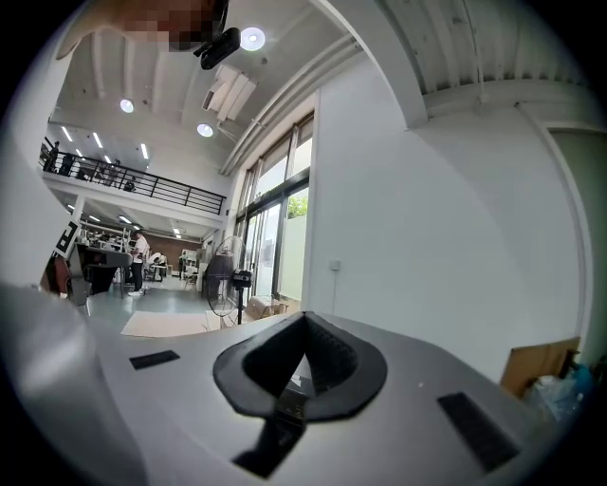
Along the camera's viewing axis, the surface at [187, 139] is 3.70 metres out.
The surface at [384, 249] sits 0.97 metres from the camera.
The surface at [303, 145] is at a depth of 2.61 metres.
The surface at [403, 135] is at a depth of 0.93 metres.
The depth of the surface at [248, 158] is 4.16 metres.
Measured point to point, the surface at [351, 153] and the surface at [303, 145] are 1.75 metres apart.
